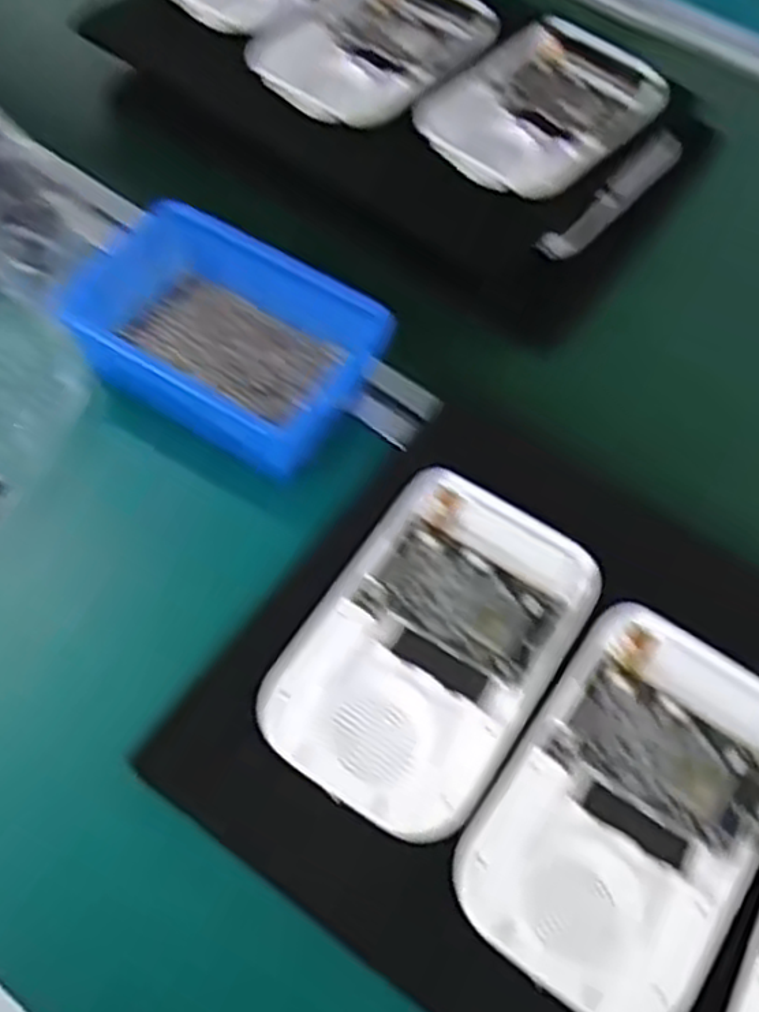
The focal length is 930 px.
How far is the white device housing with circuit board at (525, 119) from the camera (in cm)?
57.7
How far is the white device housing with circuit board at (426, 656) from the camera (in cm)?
41.5
